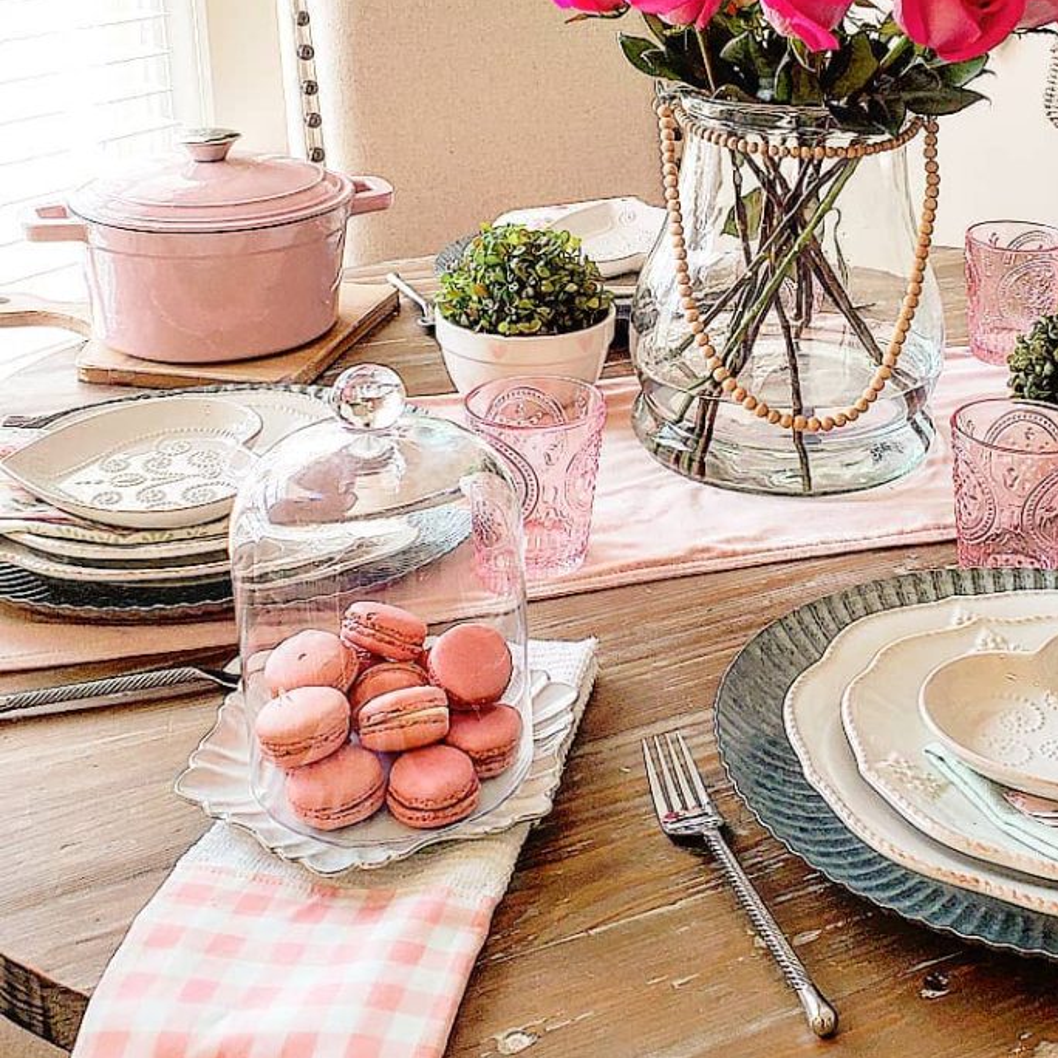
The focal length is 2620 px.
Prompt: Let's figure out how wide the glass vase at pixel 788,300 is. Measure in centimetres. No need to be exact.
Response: I'd put it at 23cm.

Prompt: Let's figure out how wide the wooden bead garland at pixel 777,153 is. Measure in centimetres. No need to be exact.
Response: I'd put it at 18cm.

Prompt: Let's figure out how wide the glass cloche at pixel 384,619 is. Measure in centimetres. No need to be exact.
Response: I'd put it at 14cm.

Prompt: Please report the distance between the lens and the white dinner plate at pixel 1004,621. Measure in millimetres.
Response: The white dinner plate at pixel 1004,621 sits about 1374mm away.

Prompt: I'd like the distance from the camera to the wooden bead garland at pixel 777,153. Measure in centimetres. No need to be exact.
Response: It's roughly 151cm from the lens.

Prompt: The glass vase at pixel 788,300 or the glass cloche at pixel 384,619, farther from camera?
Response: The glass vase sits farther back.

